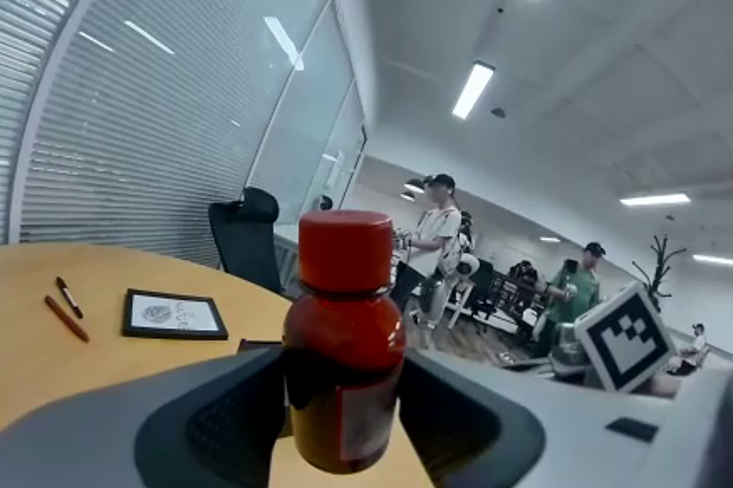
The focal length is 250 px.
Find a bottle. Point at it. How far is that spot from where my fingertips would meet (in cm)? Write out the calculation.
Where the fingertips would meet: pixel (358, 345), depth ≈ 11.0 cm
Bottle: pixel (344, 337), depth ≈ 7.1 cm
Forward = object depth - fingertip depth = 7.1 - 11.0 = -3.9 cm
Right of the fingertips ≈ -0.7 cm
Down from the fingertips ≈ -2.1 cm
Total distance = √(forward² + right² + down²) = √((-3.9)² + (-0.7)² + (-2.1)²) = 4.5 cm
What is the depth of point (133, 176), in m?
0.726
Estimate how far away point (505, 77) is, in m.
2.687
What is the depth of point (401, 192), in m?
4.929
